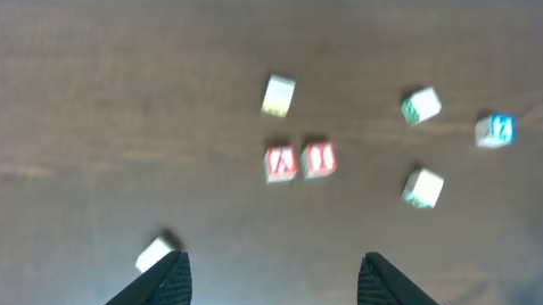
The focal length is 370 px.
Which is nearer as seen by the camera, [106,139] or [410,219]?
[106,139]

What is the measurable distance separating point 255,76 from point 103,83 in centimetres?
18.1

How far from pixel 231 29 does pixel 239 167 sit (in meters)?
0.181

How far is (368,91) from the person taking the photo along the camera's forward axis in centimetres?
47.5

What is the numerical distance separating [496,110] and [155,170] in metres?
0.450

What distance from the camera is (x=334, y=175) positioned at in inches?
17.50

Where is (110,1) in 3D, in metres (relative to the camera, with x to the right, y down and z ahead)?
(-0.201, -0.189, 0.455)

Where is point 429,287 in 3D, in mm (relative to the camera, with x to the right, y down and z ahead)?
(183, 156, 430)

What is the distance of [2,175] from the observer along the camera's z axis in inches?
15.50

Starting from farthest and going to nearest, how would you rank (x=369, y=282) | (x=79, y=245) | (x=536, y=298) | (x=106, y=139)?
(x=536, y=298) > (x=106, y=139) > (x=79, y=245) > (x=369, y=282)

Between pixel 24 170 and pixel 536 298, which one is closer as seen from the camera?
pixel 24 170

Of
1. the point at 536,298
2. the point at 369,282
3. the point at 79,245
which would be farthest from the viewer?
the point at 536,298

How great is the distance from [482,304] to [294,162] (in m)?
0.278

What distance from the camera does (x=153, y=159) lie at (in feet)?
1.376

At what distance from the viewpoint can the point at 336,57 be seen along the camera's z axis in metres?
0.480

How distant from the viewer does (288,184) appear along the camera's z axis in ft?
1.425

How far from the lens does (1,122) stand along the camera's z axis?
1.330ft

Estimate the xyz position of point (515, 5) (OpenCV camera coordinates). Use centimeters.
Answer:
(36.5, -22.1, 54.1)

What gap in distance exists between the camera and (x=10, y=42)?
1.398 ft

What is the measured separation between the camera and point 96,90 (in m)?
0.428

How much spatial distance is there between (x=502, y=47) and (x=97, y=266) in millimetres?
595

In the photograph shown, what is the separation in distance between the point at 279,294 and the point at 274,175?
5.06 inches

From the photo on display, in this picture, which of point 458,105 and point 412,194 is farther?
point 458,105
